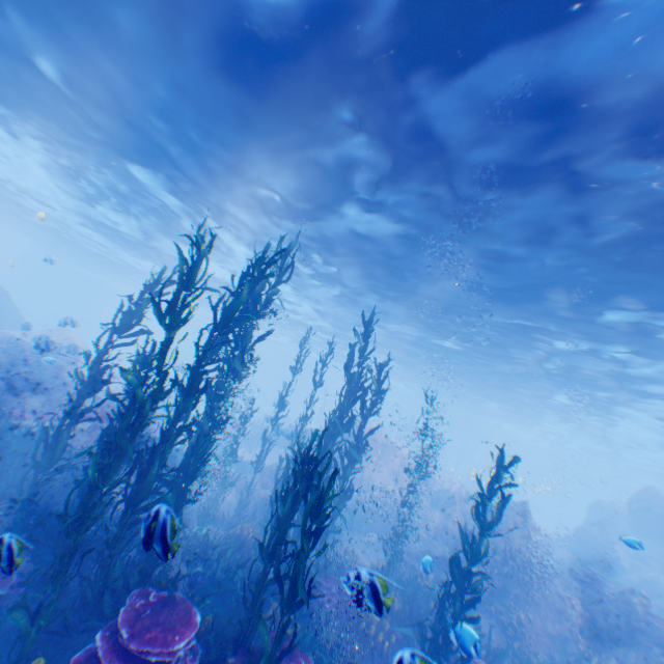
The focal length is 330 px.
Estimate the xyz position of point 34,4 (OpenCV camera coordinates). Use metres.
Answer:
(-7.90, -8.70, 8.83)

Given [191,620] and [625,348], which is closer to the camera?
[191,620]

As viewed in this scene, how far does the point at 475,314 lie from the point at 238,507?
1439 cm

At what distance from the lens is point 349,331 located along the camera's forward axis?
31.4 meters

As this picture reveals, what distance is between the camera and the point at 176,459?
14555 millimetres

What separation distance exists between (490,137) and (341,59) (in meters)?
3.81

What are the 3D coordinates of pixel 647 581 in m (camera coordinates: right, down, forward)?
(18.60, 14.69, 19.55)

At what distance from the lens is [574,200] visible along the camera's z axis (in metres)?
8.62

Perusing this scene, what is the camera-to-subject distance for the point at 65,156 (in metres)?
17.0

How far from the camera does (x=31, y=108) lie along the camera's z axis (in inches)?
545

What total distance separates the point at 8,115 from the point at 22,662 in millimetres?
20605

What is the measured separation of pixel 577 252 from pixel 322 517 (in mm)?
10866

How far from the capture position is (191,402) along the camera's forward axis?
6.35 meters

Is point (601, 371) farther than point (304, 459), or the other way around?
point (601, 371)

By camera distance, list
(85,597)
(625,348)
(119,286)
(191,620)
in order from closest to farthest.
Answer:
(191,620) → (85,597) → (625,348) → (119,286)

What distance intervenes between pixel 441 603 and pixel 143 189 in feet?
68.7

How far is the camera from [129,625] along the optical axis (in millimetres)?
4598

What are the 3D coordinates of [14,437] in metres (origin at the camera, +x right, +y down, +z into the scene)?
(-10.55, 3.49, 11.02)

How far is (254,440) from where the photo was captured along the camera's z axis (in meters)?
27.3

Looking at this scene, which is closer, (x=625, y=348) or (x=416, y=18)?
(x=416, y=18)

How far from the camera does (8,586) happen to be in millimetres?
6258

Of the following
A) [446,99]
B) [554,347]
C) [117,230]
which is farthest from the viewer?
[117,230]

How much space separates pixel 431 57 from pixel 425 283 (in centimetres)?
1039
